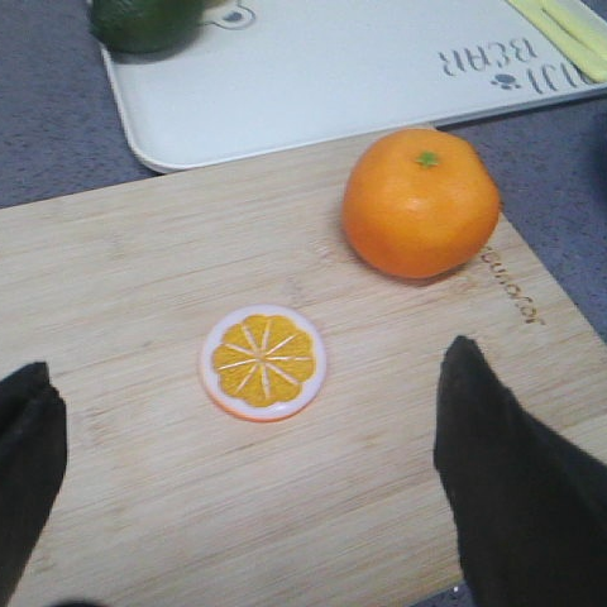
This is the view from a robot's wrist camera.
- the orange at [421, 209] - width (inches): 2.8
- the orange at [421, 209] → the wooden cutting board at [191, 505] length (inches): 6.3
